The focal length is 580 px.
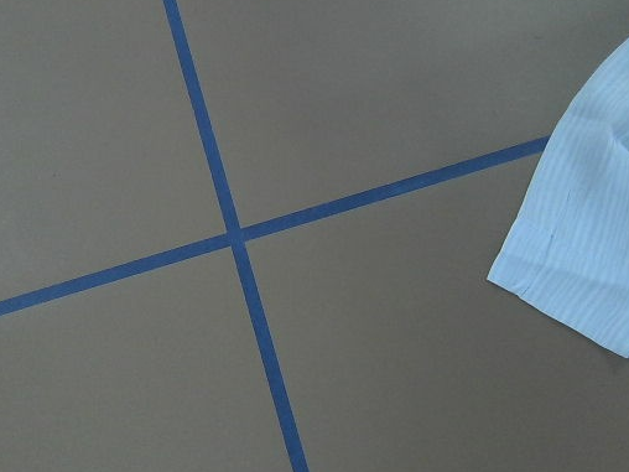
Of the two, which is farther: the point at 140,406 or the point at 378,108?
the point at 378,108

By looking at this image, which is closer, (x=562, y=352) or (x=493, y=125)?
(x=562, y=352)

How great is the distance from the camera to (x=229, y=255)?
405 millimetres

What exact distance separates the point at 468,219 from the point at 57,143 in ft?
1.01

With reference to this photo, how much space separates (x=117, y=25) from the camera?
44.4cm

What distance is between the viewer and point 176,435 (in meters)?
0.38

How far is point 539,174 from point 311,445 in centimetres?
24.4

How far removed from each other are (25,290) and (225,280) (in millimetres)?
143

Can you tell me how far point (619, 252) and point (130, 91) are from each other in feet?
1.20

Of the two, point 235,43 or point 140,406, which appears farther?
point 235,43

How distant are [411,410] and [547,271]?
131mm

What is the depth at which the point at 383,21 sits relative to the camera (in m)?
0.44

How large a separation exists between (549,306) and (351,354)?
13.6 cm

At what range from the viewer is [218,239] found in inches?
16.05

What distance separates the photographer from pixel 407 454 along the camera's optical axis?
1.238 feet

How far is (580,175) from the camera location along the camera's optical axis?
1.332ft

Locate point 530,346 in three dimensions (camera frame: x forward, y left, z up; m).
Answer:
(0.390, -0.143, -0.073)

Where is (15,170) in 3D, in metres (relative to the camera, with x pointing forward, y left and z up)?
(0.420, 0.223, 0.049)

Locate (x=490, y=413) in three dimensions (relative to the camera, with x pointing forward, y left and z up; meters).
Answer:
(0.382, -0.114, -0.115)

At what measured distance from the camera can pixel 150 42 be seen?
1.445ft

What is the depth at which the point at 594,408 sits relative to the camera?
38.2cm
